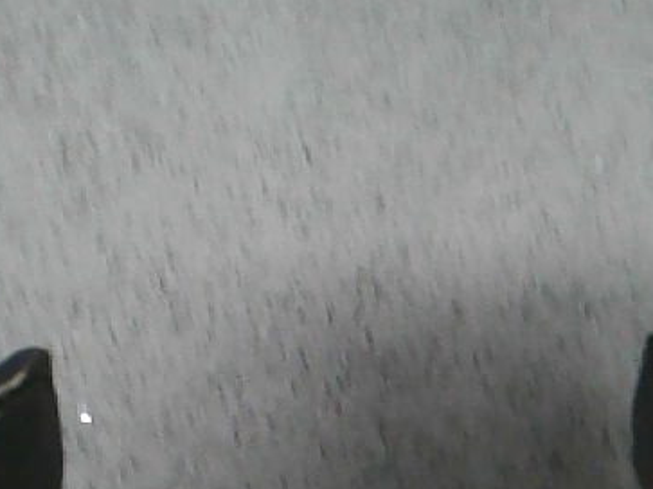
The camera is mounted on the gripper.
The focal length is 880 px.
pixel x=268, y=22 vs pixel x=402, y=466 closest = pixel x=402, y=466
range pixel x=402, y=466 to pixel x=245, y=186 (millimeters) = 93
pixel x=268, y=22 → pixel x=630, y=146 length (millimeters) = 126
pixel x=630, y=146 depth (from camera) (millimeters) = 288
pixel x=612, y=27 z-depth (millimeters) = 304
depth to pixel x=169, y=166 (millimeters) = 270
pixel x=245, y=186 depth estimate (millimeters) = 270
